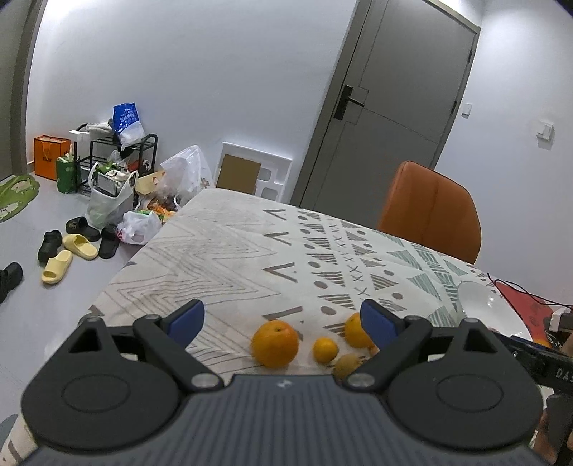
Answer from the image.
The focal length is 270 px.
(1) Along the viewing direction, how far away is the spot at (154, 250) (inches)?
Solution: I'd estimate 11.7 inches.
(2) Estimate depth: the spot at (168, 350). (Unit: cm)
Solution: Somewhere near 7.1 centimetres.
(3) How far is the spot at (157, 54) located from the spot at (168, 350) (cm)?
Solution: Best guess: 191.4 centimetres.
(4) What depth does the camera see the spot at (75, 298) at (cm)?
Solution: Roughly 91.6 centimetres.
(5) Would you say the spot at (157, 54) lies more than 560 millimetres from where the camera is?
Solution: yes
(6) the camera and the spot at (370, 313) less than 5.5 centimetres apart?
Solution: no
